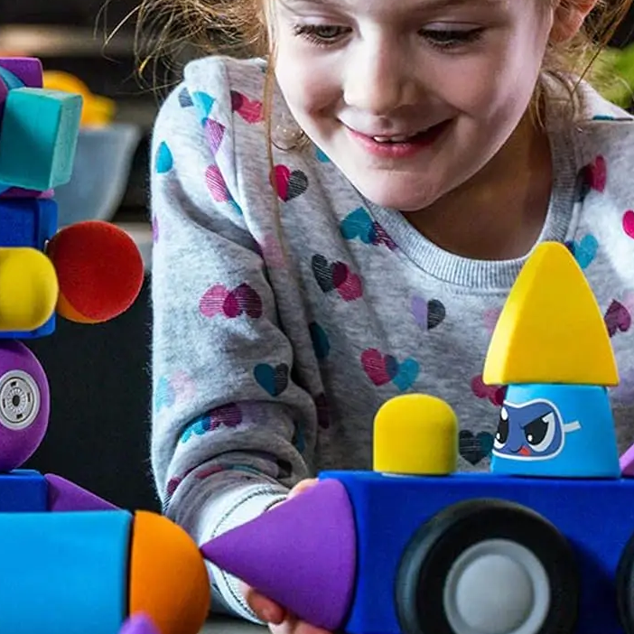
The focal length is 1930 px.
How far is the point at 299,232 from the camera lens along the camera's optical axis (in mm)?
1198

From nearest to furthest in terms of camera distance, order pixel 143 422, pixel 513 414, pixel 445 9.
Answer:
pixel 513 414, pixel 445 9, pixel 143 422

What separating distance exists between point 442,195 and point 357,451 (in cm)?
17

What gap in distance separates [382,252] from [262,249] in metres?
0.09

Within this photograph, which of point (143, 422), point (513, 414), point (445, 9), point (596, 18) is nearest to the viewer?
point (513, 414)

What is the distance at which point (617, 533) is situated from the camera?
0.75m

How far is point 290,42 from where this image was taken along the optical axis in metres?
1.04

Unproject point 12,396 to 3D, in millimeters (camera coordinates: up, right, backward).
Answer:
(-34, -132, -852)

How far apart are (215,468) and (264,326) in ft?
0.46

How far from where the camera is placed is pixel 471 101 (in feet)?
3.37

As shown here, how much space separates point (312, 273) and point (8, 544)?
47 cm

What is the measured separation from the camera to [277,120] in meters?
1.24

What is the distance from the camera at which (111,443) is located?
181 cm

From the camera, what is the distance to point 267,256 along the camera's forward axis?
1164 mm

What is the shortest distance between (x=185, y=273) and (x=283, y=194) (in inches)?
4.6

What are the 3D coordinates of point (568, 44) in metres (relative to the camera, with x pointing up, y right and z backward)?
(0.18, 0.17, -1.27)

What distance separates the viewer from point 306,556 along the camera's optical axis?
75 cm

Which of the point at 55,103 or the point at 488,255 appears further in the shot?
the point at 488,255

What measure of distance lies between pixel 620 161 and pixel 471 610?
1.77ft

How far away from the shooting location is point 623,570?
734 millimetres

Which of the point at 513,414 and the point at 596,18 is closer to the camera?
the point at 513,414

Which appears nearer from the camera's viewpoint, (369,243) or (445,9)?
(445,9)

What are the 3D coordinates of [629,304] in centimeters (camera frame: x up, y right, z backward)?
(1, 19, -116)
